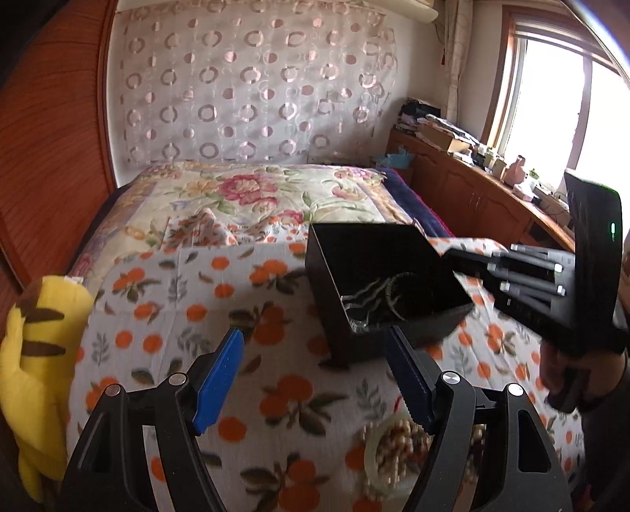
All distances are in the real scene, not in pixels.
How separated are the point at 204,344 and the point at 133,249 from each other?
22.63 inches

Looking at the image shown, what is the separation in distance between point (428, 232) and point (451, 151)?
962 mm

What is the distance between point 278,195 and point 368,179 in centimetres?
57.1

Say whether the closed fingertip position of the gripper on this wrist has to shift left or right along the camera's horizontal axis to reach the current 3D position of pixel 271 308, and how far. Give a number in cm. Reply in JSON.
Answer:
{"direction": "left", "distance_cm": 4.1}

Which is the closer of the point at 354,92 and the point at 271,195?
the point at 271,195

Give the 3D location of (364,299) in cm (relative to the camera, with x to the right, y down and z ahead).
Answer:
(5.1, 3.1, 24.0)

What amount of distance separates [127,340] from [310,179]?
109.0cm

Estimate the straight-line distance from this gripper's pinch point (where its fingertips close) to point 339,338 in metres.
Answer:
0.051

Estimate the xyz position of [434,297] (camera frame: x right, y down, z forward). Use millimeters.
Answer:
(126, 30, 231)

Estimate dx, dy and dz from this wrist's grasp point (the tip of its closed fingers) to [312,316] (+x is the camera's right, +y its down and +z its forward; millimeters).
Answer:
(-2, 11, 93)

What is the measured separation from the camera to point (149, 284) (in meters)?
0.220

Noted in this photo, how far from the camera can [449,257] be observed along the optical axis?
0.607 ft

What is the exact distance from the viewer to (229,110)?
149.0 cm

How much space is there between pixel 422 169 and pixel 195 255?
186.9cm

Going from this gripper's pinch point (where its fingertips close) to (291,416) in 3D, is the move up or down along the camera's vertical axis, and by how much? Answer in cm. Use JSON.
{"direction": "down", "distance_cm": 7.4}

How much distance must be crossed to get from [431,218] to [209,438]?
3.698ft

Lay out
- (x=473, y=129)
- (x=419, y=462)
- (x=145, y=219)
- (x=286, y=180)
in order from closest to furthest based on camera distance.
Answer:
(x=419, y=462) → (x=145, y=219) → (x=286, y=180) → (x=473, y=129)

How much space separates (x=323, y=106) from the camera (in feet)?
5.420

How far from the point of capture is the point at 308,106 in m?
1.634

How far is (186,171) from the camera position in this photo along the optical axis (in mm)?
1032

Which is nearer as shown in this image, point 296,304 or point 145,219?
point 296,304

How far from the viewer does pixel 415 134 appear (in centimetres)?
170.9

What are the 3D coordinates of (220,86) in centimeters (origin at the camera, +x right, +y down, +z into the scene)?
(-70.2, -135.8, 133.3)

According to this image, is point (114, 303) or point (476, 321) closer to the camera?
point (114, 303)

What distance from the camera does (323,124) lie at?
1.762 m

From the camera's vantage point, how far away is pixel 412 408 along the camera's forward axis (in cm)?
7.2

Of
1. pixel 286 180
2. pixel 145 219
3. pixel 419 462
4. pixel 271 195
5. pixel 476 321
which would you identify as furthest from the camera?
pixel 286 180
